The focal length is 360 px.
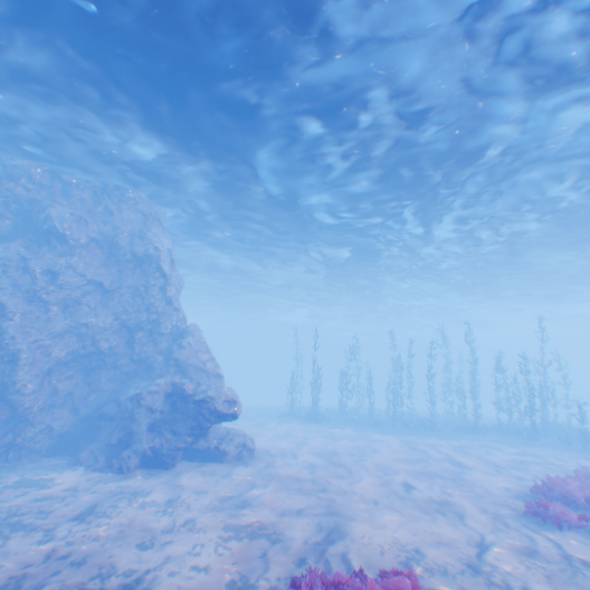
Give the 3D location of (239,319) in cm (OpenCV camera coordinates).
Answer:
(-948, 402, 6257)

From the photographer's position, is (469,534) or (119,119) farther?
(119,119)

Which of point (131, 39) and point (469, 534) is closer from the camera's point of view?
point (469, 534)

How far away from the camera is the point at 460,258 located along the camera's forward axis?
2706 centimetres

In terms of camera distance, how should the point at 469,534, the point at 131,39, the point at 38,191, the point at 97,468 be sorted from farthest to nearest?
the point at 38,191, the point at 97,468, the point at 131,39, the point at 469,534

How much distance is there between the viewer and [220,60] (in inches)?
425

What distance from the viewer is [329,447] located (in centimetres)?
1860

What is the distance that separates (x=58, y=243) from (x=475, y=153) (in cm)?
1852

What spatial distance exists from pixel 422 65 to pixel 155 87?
8756 mm

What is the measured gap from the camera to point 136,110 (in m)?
13.2

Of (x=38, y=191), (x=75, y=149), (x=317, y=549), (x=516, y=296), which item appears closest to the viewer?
(x=317, y=549)

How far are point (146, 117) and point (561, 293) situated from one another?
40.1 metres

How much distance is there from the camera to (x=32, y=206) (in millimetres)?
16902

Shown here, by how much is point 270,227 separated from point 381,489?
53.1 ft

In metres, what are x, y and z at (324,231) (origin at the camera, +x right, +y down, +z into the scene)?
(1.99, -4.21, 23.35)

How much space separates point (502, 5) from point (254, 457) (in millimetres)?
17465

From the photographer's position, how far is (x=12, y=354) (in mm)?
13835

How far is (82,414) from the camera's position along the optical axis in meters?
15.7

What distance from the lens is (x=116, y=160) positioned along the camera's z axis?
1649 centimetres

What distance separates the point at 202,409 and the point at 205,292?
30.6 m

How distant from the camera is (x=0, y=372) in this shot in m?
13.7

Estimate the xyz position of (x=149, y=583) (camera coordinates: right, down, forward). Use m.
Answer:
(-2.42, 4.80, 6.26)

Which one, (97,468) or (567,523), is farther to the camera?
(97,468)
